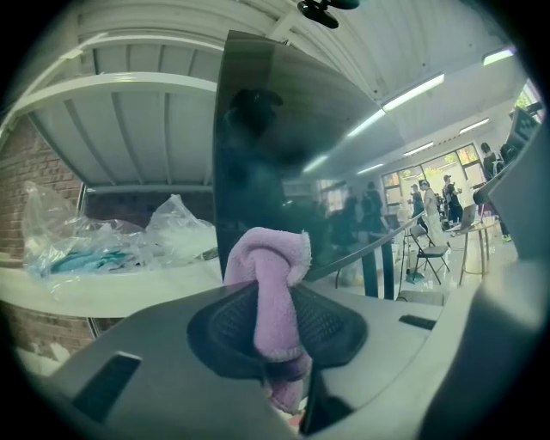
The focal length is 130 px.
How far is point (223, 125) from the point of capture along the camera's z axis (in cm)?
12.6

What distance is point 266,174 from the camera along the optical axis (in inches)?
5.64

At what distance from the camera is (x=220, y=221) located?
118 millimetres

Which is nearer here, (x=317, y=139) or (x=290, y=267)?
(x=290, y=267)

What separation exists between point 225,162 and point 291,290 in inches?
5.47

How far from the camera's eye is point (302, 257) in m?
0.108

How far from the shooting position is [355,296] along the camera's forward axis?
7.3 cm

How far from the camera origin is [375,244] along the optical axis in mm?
235

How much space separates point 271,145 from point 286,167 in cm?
3.3

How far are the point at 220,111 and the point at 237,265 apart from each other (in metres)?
0.178

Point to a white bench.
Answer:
(121,290)

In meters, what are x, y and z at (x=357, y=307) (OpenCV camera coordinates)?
(0.051, 0.055, 0.063)

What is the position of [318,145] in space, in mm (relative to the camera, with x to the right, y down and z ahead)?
(70, -117, 187)

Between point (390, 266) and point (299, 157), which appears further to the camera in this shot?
point (390, 266)

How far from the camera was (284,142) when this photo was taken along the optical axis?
0.522 ft

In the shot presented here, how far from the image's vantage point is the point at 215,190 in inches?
4.68

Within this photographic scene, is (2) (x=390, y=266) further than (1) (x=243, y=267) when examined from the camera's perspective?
Yes

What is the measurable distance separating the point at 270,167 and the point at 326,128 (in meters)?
0.158
